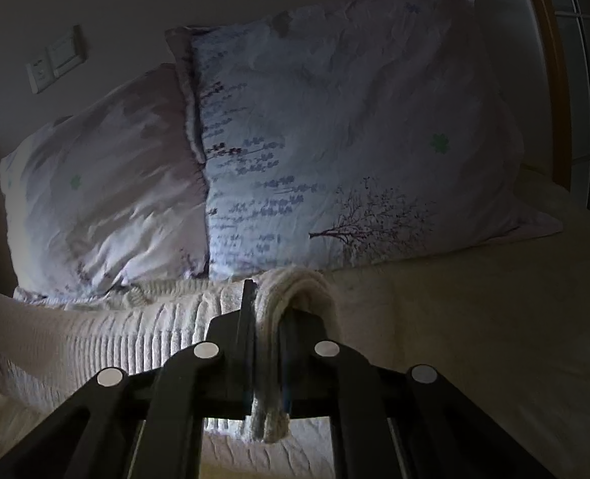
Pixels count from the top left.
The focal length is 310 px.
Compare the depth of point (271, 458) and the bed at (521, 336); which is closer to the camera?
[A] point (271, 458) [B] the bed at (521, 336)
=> A
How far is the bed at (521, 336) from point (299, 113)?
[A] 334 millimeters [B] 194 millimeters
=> A
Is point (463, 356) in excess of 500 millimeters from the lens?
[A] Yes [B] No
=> B
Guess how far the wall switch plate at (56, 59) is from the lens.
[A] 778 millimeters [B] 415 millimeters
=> B
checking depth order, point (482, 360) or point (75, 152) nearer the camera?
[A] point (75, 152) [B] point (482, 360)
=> B
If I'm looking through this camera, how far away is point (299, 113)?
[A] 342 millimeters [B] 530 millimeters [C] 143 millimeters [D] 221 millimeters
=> A
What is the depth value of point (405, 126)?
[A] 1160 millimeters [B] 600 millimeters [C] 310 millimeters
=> C
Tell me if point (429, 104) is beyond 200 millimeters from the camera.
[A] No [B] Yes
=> B
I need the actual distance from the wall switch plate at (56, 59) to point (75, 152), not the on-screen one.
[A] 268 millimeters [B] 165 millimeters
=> A
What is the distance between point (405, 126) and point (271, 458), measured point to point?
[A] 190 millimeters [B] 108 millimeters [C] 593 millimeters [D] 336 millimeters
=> D
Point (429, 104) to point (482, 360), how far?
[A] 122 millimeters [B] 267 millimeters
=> B
